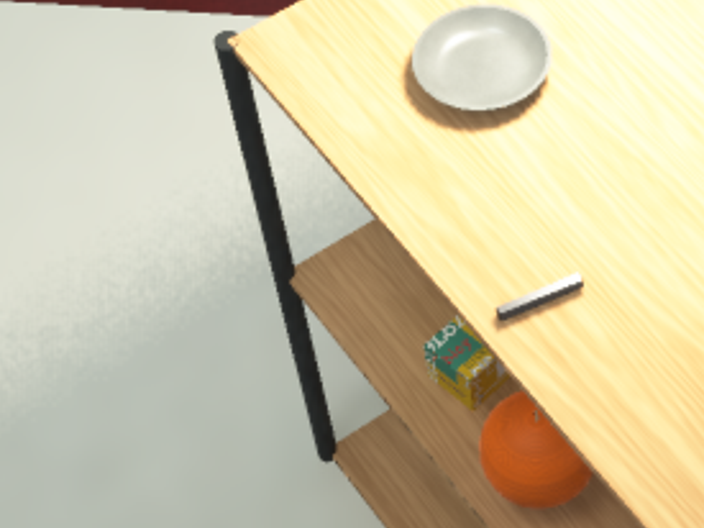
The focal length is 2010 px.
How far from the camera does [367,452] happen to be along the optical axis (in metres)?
1.679

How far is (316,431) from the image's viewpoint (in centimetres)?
164.9

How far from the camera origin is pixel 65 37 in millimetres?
1998

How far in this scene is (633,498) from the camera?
3.456 ft

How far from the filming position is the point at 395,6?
1.274 metres

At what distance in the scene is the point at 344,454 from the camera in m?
1.680

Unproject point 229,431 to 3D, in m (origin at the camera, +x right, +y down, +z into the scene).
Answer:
(-0.102, 0.140, 1.716)

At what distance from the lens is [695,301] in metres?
1.119

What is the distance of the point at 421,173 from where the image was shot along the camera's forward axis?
3.919 feet

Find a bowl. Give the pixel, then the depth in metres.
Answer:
(482, 57), 1.236 metres
